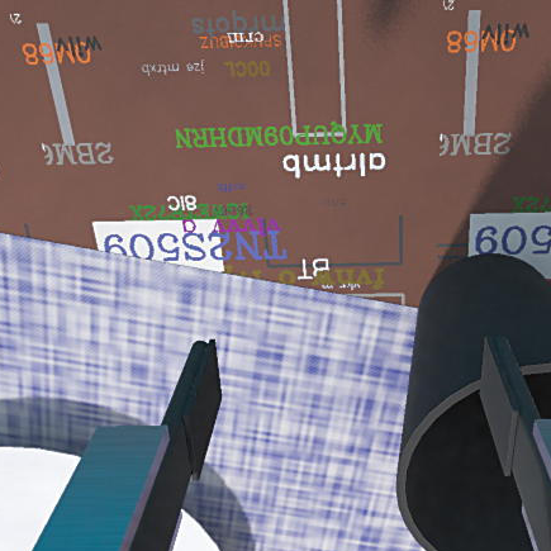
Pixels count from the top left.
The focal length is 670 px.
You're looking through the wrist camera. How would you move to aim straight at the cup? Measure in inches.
right: 1.8 inches, down: 3.0 inches

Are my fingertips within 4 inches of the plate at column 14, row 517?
no

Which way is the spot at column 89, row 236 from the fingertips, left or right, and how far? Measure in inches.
left: 4.5 inches

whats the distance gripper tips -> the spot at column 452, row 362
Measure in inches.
approximately 1.6 inches

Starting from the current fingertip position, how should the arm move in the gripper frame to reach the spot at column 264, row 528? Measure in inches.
left: 1.9 inches, down: 7.2 inches, forward: 4.6 inches

